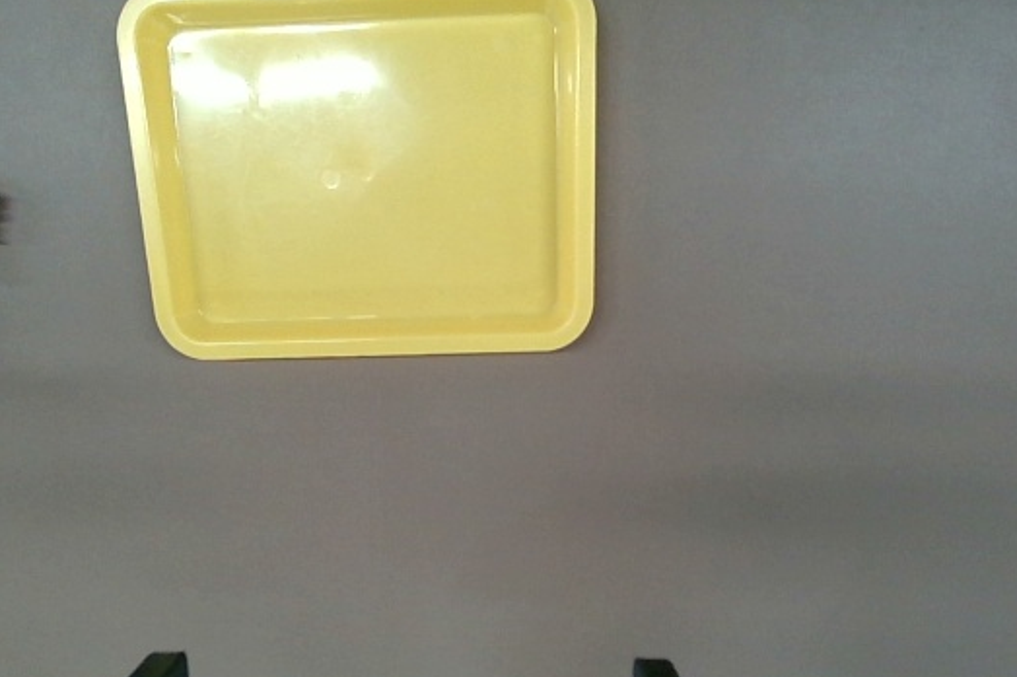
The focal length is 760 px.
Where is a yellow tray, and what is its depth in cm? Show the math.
Pixel: (366, 162)
Edge pixels: (136, 169), (593, 156)
Span in the image = √((593 - 136)² + (169 - 156)²) = 457 px
Real span ≈ 33.8 cm
Depth = focal length × real span / span in the image = 760 × 33.8 / 457 = 56.2 cm
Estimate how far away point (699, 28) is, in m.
0.53
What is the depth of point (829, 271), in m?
0.57
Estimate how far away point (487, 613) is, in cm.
66.0
